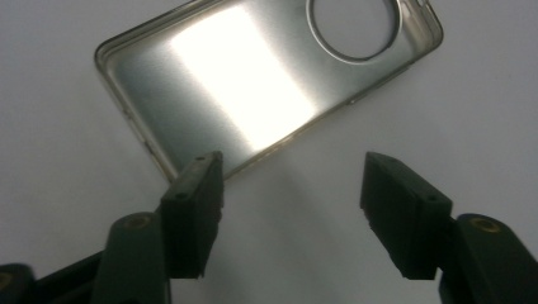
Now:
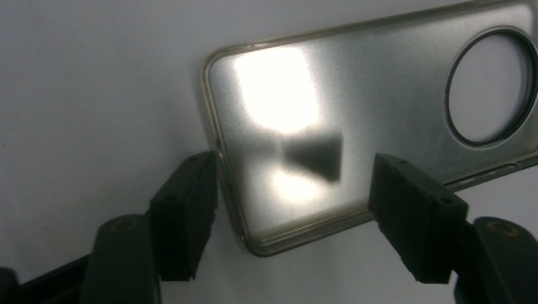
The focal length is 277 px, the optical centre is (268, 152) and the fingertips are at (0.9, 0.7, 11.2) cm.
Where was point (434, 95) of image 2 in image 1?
[303, 32]
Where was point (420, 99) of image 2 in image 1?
[291, 37]
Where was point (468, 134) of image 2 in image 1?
[355, 53]
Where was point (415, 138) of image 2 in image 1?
[305, 69]
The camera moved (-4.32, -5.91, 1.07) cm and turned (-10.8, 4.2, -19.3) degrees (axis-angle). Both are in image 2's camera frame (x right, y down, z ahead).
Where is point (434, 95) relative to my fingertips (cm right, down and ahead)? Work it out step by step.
Match in image 1: (303, 32)
Lens distortion: small
Corrected for the turn = (303, 32) rotated by (10.8, -4.2, 19.3) degrees = (336, -16)
Shift in y = -16 - 95 = -111 px
Pixels from centre = -16 - 152 = -168 px
Depth = (focal length * move down - pixels from centre * move ahead) / shift = (277 * (-5.91) - (-168) * 1.07) / (-111) = (-1637.07 - (-179.76)) / (-111) = -1457.31 / (-111) = 13.1 cm
Right of the camera = (x - centre x) * depth / focal length = (434 - 268) * 13.1 / 277 = 7.9 cm
Down from the camera = (y - centre y) * depth / focal length = (95 - 152) * 13.1 / 277 = -2.7 cm
From the fingertips = (right, down, depth) - fingertips = (7.9, -2.7, 13.1) - (0.9, 0.7, 11.2) = (7.0, -3.4, 1.9) cm
Between the fingers? no
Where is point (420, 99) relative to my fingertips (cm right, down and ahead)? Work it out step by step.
Match in image 1: (291, 37)
Lens distortion: small
Corrected for the turn = (291, 37) rotated by (10.8, -4.2, 19.3) degrees = (322, -15)
Shift in y = -15 - 99 = -114 px
Pixels from centre = -15 - 152 = -167 px
Depth = (focal length * move down - pixels from centre * move ahead) / shift = (277 * (-5.91) - (-167) * 1.07) / (-114) = (-1637.07 - (-178.69)) / (-114) = -1458.38 / (-114) = 12.8 cm
Right of the camera = (x - centre x) * depth / focal length = (420 - 268) * 12.8 / 277 = 7.0 cm
Down from the camera = (y - centre y) * depth / focal length = (99 - 152) * 12.8 / 277 = -2.4 cm
From the fingertips = (right, down, depth) - fingertips = (7.0, -2.4, 12.8) - (0.9, 0.7, 11.2) = (6.1, -3.1, 1.6) cm
Between the fingers? no
